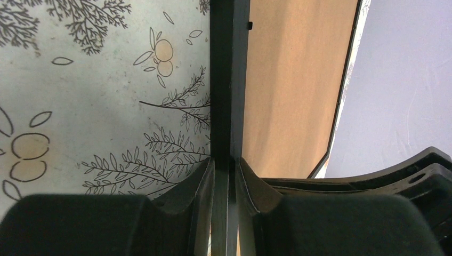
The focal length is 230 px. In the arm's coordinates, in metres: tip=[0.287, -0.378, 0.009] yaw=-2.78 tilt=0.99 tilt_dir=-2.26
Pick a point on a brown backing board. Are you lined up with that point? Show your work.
Brown backing board: pixel (298, 42)
Going straight down, the gripper lands at: (223, 159)
Error right in the image: about 0.110 m
Error up in the image: about 0.065 m
Image right, in the arm's axes = (cos(yaw), sin(yaw)) = (cos(-2.78), sin(-2.78)) = (-0.935, -0.354)
Image up, in the arm's axes = (-sin(yaw), cos(yaw)) = (0.354, -0.935)
Move = error right * image right + error up * image up = 0.110 * (-0.935, -0.354) + 0.065 * (0.354, -0.935) = (-0.080, -0.100) m
Goal = tip + move = (0.287, -0.378) + (-0.080, -0.100) = (0.207, -0.478) m
Distance to move = sqrt((-0.080)^2 + (-0.100)^2) = 0.128 m
Lined up (within 0.02 m)? 0.128 >= 0.02, so no
